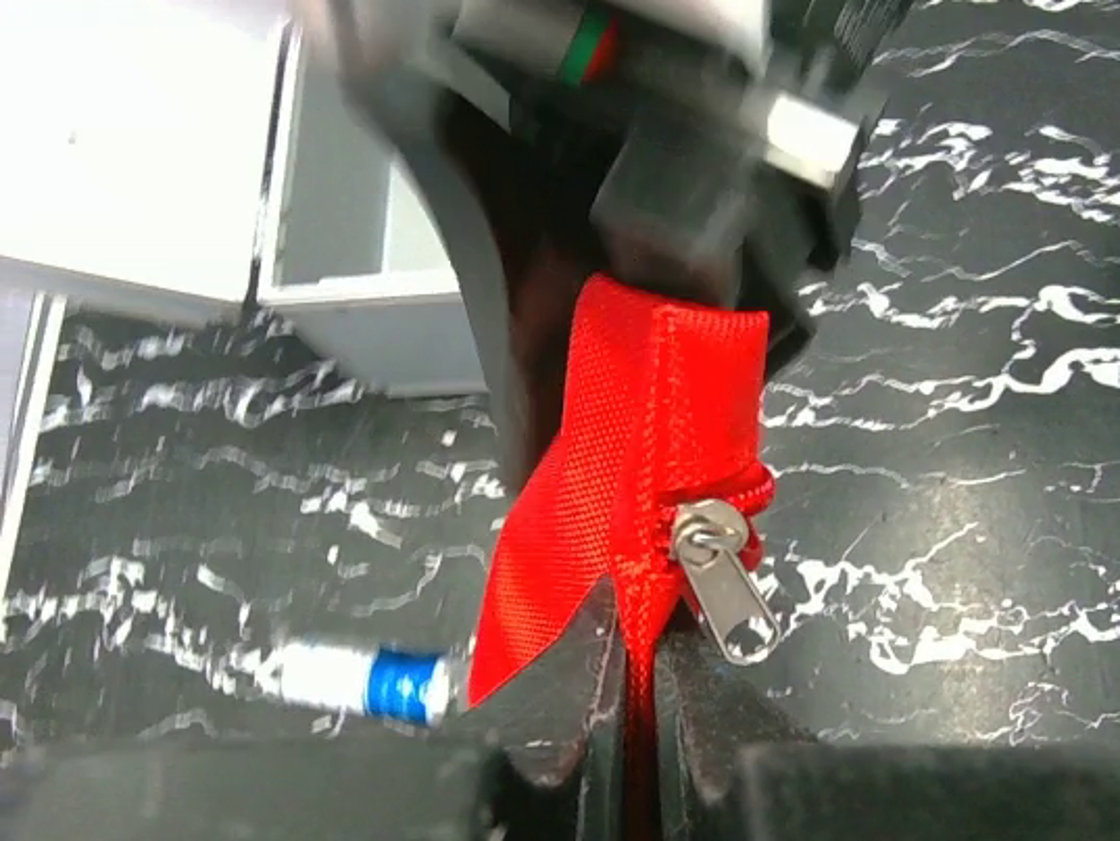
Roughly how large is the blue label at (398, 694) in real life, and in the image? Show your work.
True size ≈ 3.1 cm
Edge pixels: (395, 718), (404, 654)
Size in pixels = √((404 - 395)² + (718 - 654)²) = 65 px
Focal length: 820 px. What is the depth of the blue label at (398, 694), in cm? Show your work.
Distance = focal length · true size / size in pixels = 820 · 3.1 / 65 = 39.1 cm
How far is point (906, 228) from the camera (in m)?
0.476
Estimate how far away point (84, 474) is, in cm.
48.0
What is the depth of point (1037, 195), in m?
0.475
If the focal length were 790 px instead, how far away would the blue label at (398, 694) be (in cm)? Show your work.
Distance = focal length · true size / size in pixels = 790 · 3.1 / 65 = 37.7 cm
